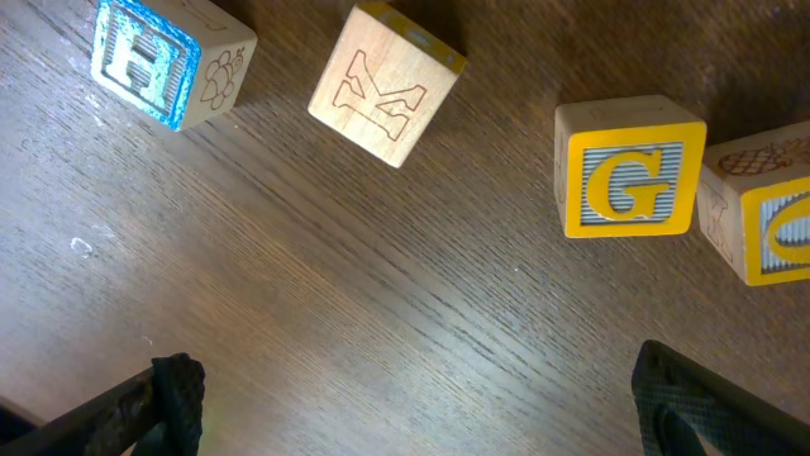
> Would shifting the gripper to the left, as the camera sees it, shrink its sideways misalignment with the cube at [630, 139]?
no
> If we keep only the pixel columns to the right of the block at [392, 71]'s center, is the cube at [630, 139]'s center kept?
yes
